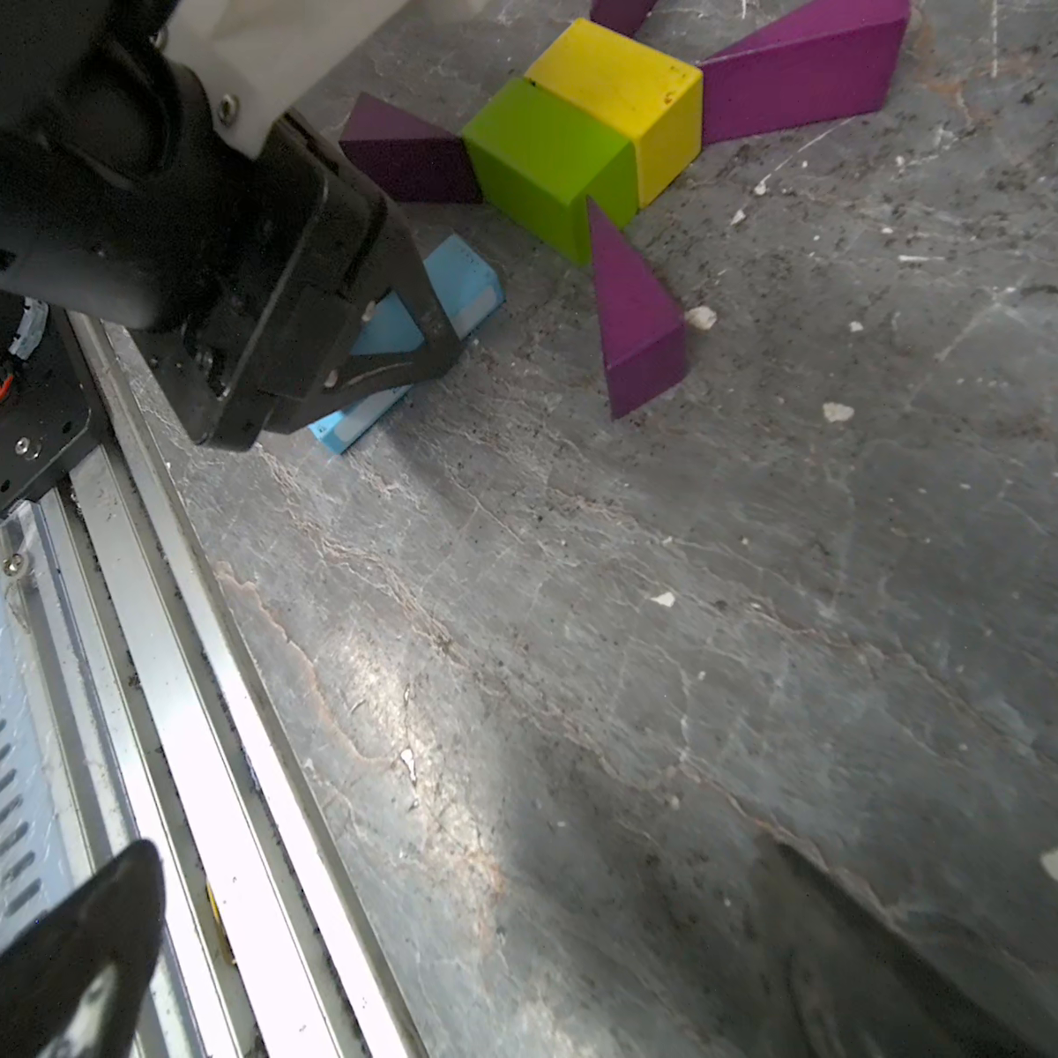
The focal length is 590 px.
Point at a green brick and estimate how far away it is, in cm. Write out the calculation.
Pixel: (548, 160)
Endpoints: (478, 113), (629, 220)
Size in the image = √((629 - 478)² + (220 - 113)²) = 185 px
Real size ≈ 6.6 cm
Distance = focal length × real size / size in the image = 590 × 6.6 / 185 = 21.0 cm
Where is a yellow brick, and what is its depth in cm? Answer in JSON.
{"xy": [601, 71], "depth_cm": 20.6}
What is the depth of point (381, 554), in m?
0.210
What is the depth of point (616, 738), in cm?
16.6
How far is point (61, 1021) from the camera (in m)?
0.071
